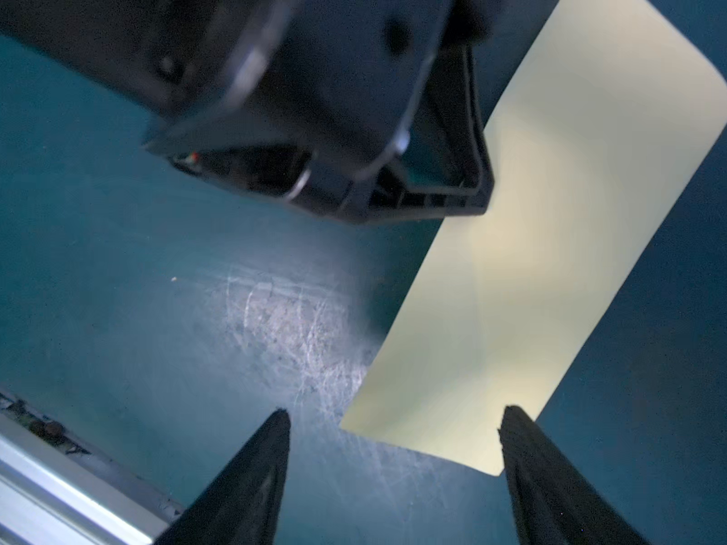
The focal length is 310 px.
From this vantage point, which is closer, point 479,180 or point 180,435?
point 479,180

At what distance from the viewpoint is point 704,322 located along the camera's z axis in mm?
143

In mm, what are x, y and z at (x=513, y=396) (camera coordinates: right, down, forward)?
(78, 60, 156)

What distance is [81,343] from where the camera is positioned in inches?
6.98

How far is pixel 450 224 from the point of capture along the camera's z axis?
5.93 inches

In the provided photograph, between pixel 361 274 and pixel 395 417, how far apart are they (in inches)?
2.89

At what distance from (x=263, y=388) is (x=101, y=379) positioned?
0.088 m

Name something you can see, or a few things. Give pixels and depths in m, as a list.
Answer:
- sheet (539, 264): 0.148 m

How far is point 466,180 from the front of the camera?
0.118 metres

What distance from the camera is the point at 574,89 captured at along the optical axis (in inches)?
5.38

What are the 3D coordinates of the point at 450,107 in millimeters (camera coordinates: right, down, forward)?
(30, -53, 99)

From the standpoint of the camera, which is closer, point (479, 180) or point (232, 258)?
point (479, 180)

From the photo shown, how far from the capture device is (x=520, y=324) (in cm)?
15.2

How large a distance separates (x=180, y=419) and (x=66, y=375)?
6.5cm

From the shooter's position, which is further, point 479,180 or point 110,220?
point 110,220

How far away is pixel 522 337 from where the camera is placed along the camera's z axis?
153 mm

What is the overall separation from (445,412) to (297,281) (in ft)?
0.330

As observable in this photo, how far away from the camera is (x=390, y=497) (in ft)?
0.555
